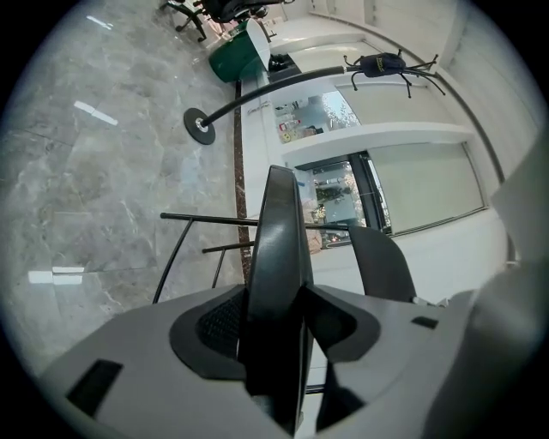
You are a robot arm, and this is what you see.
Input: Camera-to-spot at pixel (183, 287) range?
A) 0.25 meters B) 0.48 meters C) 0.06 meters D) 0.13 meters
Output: B
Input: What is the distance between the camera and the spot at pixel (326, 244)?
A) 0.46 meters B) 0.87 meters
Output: B
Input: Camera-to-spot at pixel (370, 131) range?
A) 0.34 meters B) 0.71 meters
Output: B
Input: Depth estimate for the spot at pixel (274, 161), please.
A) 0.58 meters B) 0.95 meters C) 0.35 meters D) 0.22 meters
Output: B
